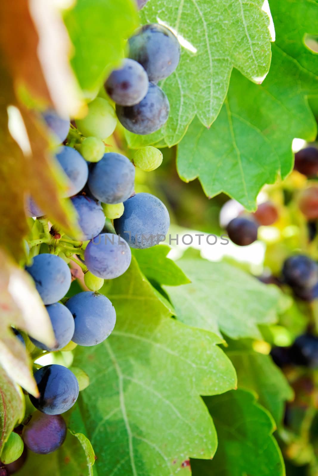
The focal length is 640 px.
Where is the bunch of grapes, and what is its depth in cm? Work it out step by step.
Pixel: (97, 228)
Edge pixels: (13, 471), (150, 25)
Span in the image = sqrt((150 - 13)**2 + (471 - 25)**2) = 467 px
True span ~ 12.8 cm
Distance from the camera = focal length * true span / span in the image = 640 * 12.8 / 467 = 17.5 cm
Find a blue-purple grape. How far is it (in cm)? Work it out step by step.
Pixel: (155, 50)
Edge pixels: (142, 26), (169, 76)
Span in the image = sqrt((169 - 142)**2 + (76 - 26)**2) = 57 px
True span ~ 1.5 cm
Distance from the camera = focal length * true span / span in the image = 640 * 1.5 / 57 = 16.8 cm
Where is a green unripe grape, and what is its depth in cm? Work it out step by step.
Pixel: (98, 120)
Edge pixels: (88, 136), (108, 102)
Span in the image = sqrt((108 - 88)**2 + (136 - 102)**2) = 39 px
True span ~ 1.1 cm
Distance from the camera = focal length * true span / span in the image = 640 * 1.1 / 39 = 18.1 cm
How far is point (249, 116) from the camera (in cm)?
25.4
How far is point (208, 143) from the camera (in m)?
0.25
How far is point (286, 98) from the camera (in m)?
0.25
